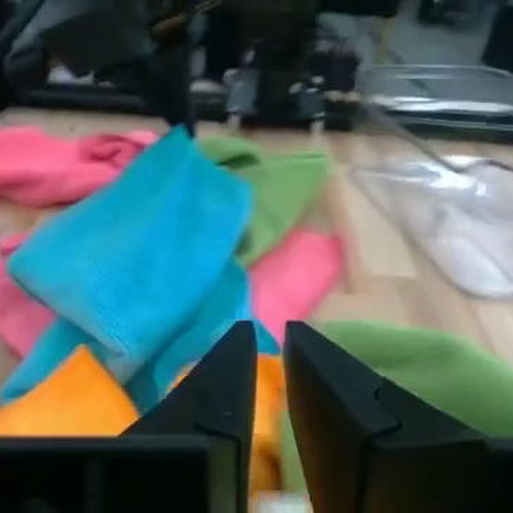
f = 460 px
Sliding the camera sideways to get the sky-blue microfiber towel at (123, 262) out of the shot quickest, which way should it move, left or right? Return JSON.
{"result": "right"}

To centre the sky-blue microfiber towel at (123, 262) in the photo, should the sky-blue microfiber towel at (123, 262) be slid right or left, as seen from the camera? Return JSON.
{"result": "right"}

